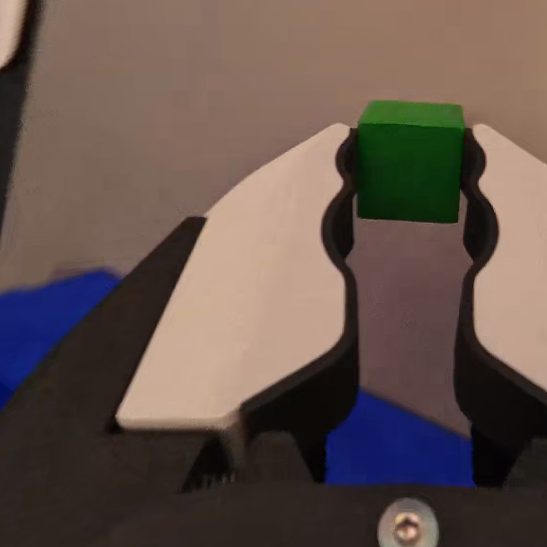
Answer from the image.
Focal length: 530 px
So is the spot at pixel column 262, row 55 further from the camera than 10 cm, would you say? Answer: yes
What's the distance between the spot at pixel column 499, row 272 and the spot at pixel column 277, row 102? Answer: 22.0 cm
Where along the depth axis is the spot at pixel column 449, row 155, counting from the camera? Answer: 11.2 cm
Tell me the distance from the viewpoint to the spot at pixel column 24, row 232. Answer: 39.5 cm
